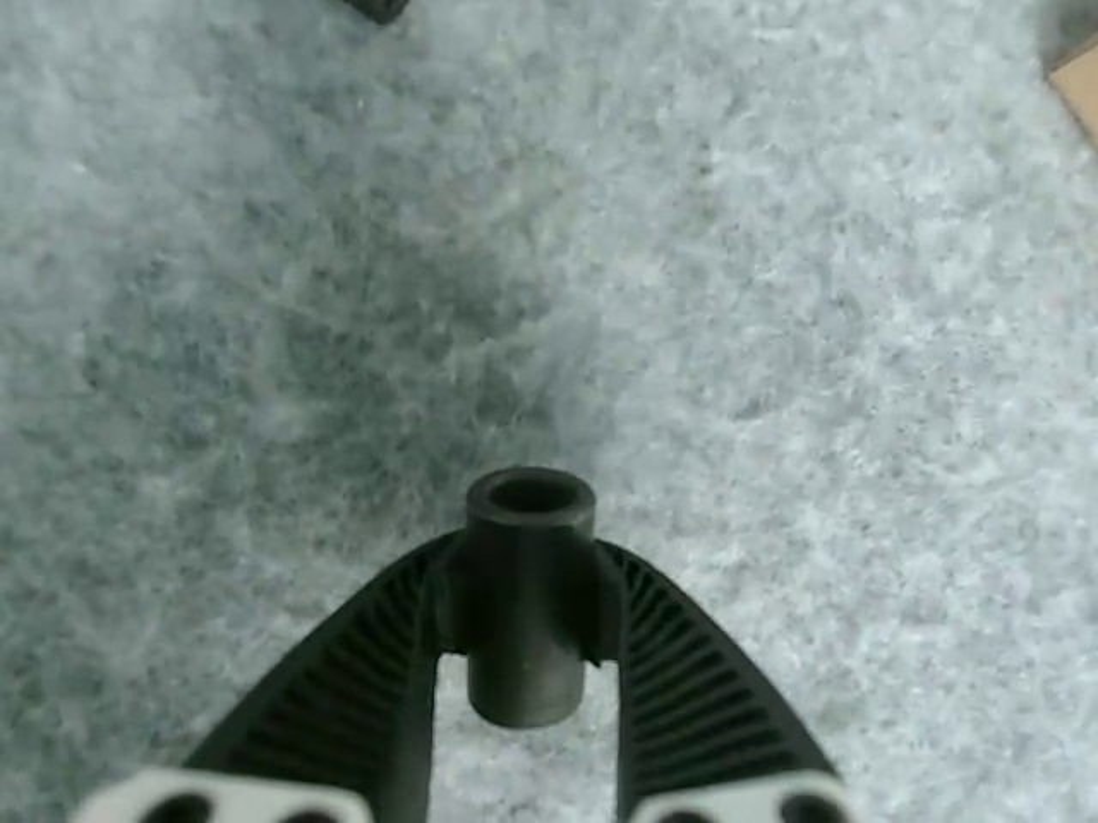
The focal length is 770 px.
the black sleeve at (527, 618), width
A. 1.5 cm
B. 0.9 cm
C. 2.5 cm
D. 0.5 cm
C
Longest visible extent of the black sleeve at (527, 618)?
A. 3.8 cm
B. 8.4 cm
C. 2.6 cm
D. 5.7 cm
A
In this picture, how far from the camera is the black sleeve at (527, 618)?
A. 10.8 cm
B. 19.5 cm
C. 35.3 cm
D. 6.0 cm
A
